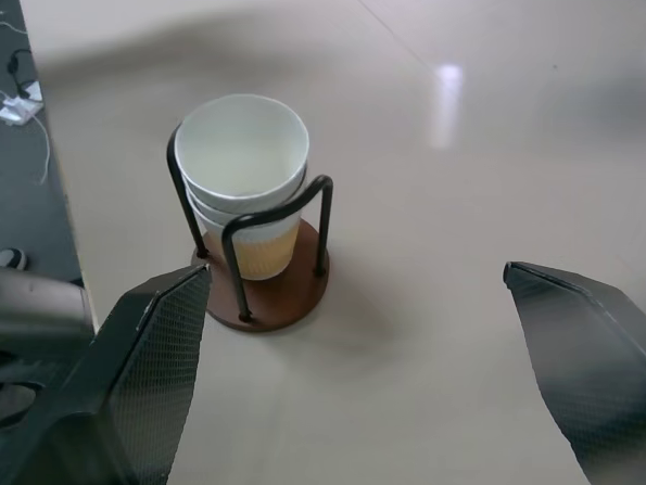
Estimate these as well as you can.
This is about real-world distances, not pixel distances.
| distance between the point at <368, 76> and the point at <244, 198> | 0.306m. |
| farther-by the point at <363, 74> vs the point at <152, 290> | 0.380m. |
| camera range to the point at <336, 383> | 0.280m. |
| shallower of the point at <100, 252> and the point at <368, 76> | The point at <100, 252>. |
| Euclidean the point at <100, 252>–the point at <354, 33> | 0.375m. |
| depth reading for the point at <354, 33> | 0.502m. |
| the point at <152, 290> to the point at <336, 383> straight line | 0.221m. |
